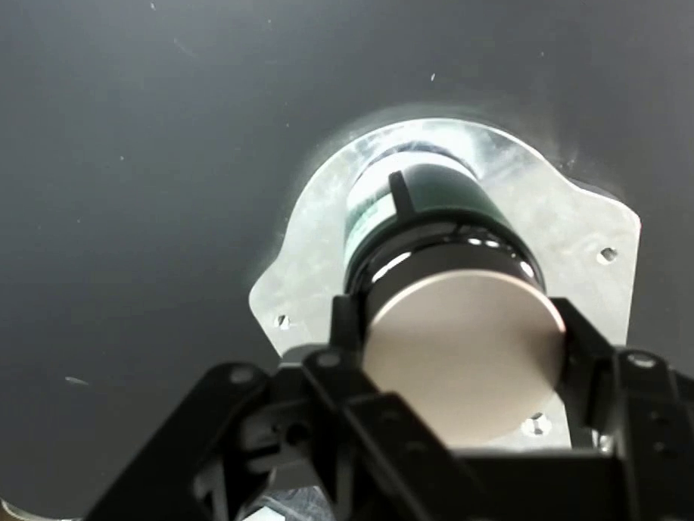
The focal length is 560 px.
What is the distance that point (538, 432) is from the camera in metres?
0.300

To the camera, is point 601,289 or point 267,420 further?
point 601,289

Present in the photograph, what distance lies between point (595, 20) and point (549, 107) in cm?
3.9

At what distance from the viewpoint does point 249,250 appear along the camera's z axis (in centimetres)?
29.7

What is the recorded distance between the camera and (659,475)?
0.080 metres

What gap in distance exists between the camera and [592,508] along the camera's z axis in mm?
83

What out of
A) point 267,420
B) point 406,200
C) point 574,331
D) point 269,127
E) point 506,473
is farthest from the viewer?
point 269,127

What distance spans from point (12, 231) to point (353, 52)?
21.2 cm

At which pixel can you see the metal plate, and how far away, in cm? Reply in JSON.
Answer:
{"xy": [316, 258], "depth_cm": 27.2}

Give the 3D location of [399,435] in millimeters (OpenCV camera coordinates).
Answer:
(9, 29, 91)

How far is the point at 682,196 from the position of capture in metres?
0.261

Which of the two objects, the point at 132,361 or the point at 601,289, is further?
the point at 132,361

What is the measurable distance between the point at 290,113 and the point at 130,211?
10.2 cm

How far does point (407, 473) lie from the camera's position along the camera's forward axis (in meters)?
0.081

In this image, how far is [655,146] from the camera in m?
0.255

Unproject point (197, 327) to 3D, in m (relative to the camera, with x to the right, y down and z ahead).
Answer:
(-0.086, 0.039, 0.321)

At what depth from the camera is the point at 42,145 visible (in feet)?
0.947

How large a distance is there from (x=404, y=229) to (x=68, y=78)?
0.203m
